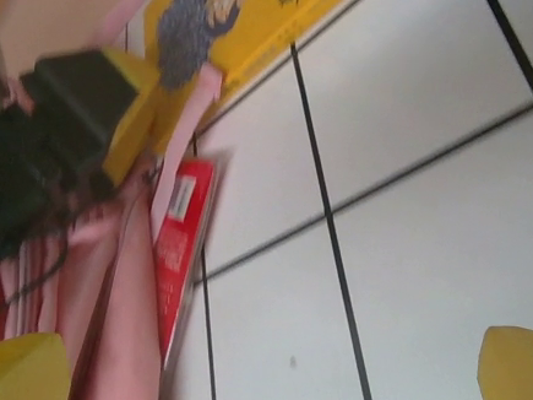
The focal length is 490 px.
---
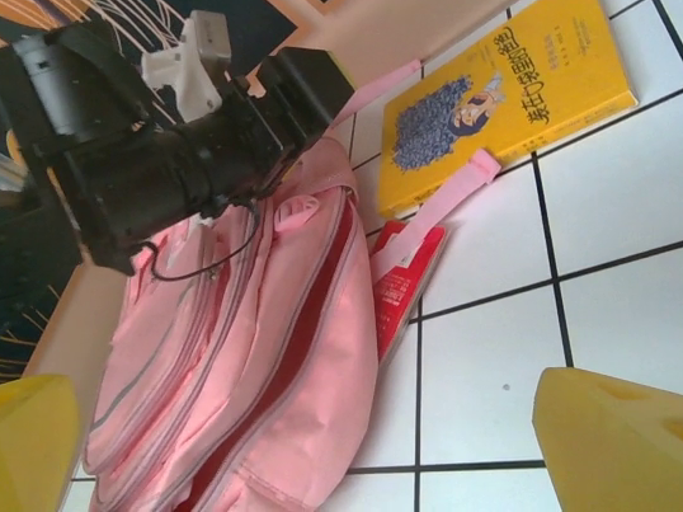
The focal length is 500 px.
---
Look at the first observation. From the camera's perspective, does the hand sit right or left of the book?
right
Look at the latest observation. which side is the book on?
right
